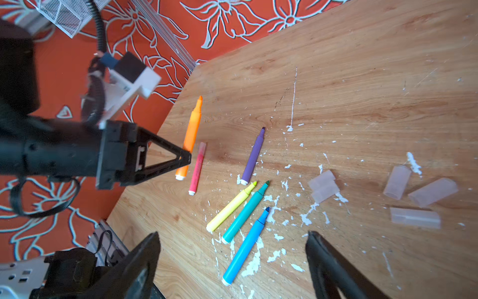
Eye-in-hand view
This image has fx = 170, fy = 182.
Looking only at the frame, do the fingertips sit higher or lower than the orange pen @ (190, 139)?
The fingertips are lower in the frame.

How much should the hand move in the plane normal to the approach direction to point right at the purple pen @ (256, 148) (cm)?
Move 4.4 cm to the right and 7.1 cm down.

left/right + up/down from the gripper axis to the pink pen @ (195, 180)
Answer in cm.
Aligning the claw with the pink pen @ (195, 180) in the gripper's own frame takes 9.7 cm to the left and 16.1 cm down.

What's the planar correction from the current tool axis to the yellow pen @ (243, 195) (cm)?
The sideways and vertical offset from the gripper's axis to the yellow pen @ (243, 195) is 1.4 cm to the right and 12.5 cm down.

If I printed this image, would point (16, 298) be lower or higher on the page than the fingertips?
In the image, point (16, 298) appears lower than the fingertips.

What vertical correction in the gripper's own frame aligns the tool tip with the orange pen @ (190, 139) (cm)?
The up/down move of the end effector in its own frame that lines it up with the orange pen @ (190, 139) is 2.5 cm down.

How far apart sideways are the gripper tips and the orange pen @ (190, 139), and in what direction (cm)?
About 7.4 cm to the left.

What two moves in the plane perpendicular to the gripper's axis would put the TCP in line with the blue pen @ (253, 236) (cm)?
In gripper coordinates, pointing the fingers straight at the blue pen @ (253, 236) calls for a shift of 2.8 cm to the right and 14.6 cm down.

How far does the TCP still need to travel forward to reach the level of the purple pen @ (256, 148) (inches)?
Still 9.6 in.

